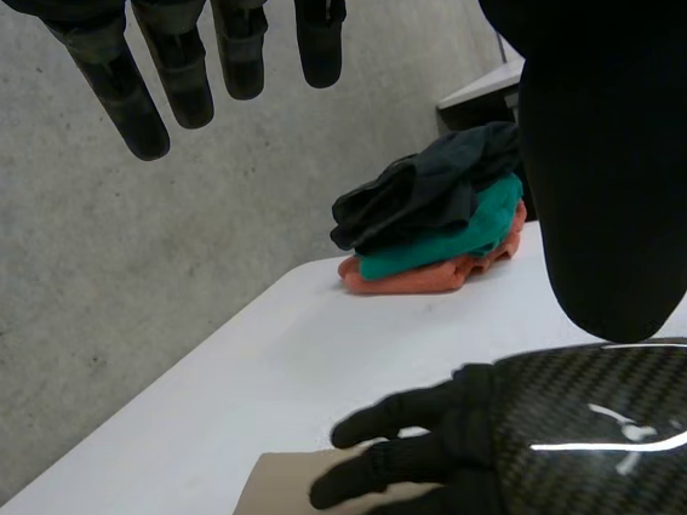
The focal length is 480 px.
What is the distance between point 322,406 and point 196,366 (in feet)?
0.944

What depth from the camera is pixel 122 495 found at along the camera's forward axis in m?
0.446

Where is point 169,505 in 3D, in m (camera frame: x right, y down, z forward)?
(-0.152, 0.216, 0.404)

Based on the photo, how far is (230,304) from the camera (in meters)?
0.828

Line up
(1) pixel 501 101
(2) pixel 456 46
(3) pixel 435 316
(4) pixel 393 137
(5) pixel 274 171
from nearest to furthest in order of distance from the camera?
(3) pixel 435 316
(5) pixel 274 171
(4) pixel 393 137
(1) pixel 501 101
(2) pixel 456 46

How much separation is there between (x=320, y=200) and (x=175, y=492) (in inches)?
29.42

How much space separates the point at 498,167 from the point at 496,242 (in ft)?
0.314

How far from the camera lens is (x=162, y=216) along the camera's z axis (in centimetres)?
74.0

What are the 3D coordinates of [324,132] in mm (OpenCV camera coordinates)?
(-46, -293, 1120)

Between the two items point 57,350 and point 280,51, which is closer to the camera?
point 57,350

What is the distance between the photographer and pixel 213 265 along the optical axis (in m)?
0.809

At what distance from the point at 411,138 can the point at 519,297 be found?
106.3 cm

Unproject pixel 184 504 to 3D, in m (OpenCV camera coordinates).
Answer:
(-0.136, 0.212, 0.398)

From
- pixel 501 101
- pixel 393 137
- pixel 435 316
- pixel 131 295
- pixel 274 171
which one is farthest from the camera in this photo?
pixel 501 101

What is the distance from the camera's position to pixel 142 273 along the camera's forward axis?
0.698m

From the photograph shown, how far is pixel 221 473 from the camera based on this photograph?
1.380 ft

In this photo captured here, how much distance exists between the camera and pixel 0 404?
0.532 metres

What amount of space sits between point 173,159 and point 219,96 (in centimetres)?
17.3

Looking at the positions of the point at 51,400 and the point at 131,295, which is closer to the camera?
the point at 51,400

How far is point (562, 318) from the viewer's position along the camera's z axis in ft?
1.494

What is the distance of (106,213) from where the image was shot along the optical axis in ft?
2.182

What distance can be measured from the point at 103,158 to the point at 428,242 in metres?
0.472

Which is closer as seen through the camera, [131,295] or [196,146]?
[131,295]
